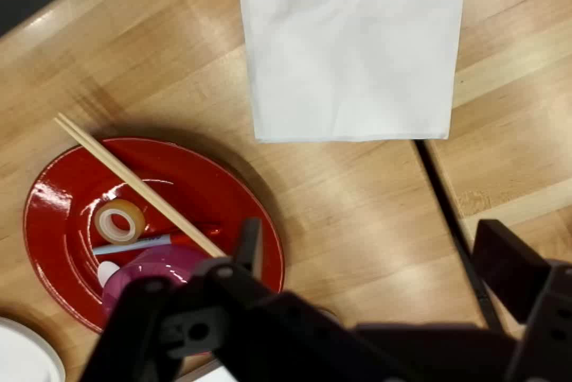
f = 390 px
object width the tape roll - 5 centimetres
